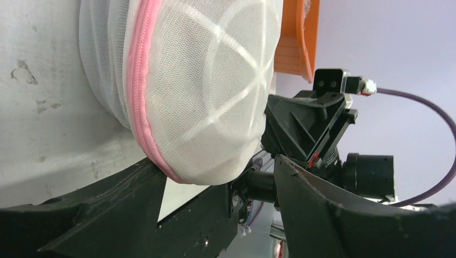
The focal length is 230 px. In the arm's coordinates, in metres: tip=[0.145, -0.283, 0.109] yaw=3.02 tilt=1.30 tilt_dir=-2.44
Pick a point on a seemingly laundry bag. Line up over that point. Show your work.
Seemingly laundry bag: pixel (178, 54)
Going straight down, the gripper lands at: (108, 147)
Gap right in the image: about -0.056 m (measured in the arm's xy plane; from this camera angle, the point appears right of the landing spot)
Gap up in the image: about 0.053 m
Image right, in the arm's axes = (cos(yaw), sin(yaw)) = (cos(3.02), sin(3.02)) = (-0.993, 0.121)
Image up, in the arm's axes = (-sin(yaw), cos(yaw)) = (-0.121, -0.993)
Move = gap right * image right + gap up * image up = -0.056 * (-0.993, 0.121) + 0.053 * (-0.121, -0.993) = (0.049, -0.059) m
Target = tip + move = (0.145, -0.283) + (0.049, -0.059) = (0.194, -0.342) m
Distance to move = sqrt(0.049^2 + (-0.059)^2) = 0.077 m
Lined up to begin with (within 0.02 m)? 0.077 >= 0.02, so no
